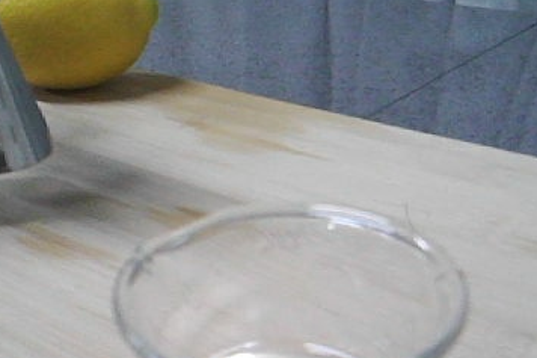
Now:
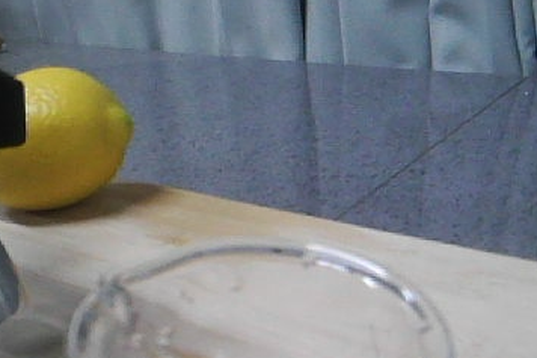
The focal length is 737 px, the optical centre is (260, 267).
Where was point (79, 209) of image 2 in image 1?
[99, 91]
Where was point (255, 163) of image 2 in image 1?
[274, 73]
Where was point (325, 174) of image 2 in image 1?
[344, 86]
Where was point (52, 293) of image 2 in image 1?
[72, 157]
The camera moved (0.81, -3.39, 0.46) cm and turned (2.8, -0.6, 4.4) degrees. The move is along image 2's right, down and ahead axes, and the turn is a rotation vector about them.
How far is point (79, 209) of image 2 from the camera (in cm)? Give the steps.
In image 1: (99, 91)
Lens distortion: small
Corrected for the turn = (99, 91) rotated by (-2.8, 0.6, -4.4) degrees = (97, 141)
Shift in y = 141 − 209 = -68 px
Pixels from centre = 141 − 267 = -126 px
Depth = (focal length × move down − pixels from centre × move ahead) ÷ shift = (737 × (-3.39) − (-126) × 0.46) ÷ (-68) = (-2498.43 − (-57.96)) ÷ (-68) = -2440.47 ÷ (-68) = 35.9 cm
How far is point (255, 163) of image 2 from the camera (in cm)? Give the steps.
In image 1: (274, 73)
Lens distortion: small
Corrected for the turn = (274, 73) rotated by (-2.8, 0.6, -4.4) degrees = (268, 110)
Shift in y = 110 − 163 = -53 px
Pixels from centre = 110 − 267 = -157 px
Depth = (focal length × move down − pixels from centre × move ahead) ÷ shift = (737 × (-3.39) − (-157) × 0.46) ÷ (-53) = (-2498.43 − (-72.22)) ÷ (-53) = -2426.21 ÷ (-53) = 45.8 cm
